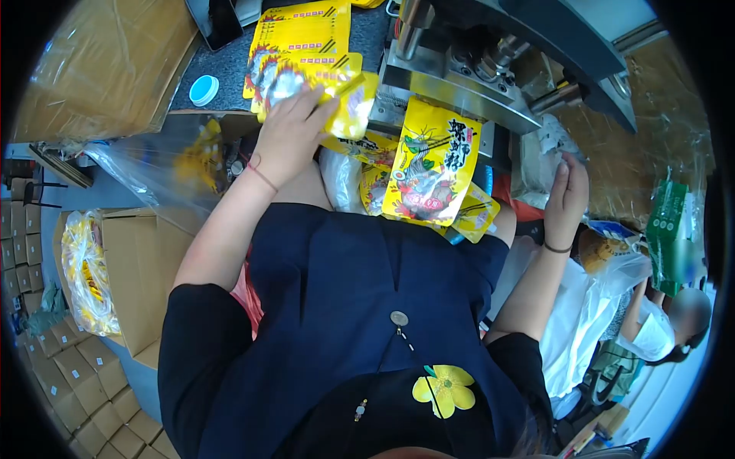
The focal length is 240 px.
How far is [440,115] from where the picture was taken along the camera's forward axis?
294mm

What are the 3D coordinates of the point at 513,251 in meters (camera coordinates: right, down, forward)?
(0.732, 0.101, 0.964)

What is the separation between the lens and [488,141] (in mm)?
349

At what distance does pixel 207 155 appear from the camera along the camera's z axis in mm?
664

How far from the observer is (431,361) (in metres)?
0.231

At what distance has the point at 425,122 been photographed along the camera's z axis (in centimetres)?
29.3

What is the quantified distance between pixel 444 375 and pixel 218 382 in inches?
9.28

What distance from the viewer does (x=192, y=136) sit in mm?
615

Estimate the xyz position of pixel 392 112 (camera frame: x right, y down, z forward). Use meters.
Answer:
(0.049, -0.185, 0.340)

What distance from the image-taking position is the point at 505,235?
546mm

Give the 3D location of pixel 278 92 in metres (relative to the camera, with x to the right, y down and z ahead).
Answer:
(-0.136, -0.225, 0.324)

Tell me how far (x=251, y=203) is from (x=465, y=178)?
29.6 centimetres

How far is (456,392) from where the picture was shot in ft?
0.666

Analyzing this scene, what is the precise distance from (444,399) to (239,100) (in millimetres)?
522

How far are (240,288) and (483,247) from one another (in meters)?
0.644

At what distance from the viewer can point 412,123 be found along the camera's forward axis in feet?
0.955

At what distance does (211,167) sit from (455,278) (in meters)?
0.820
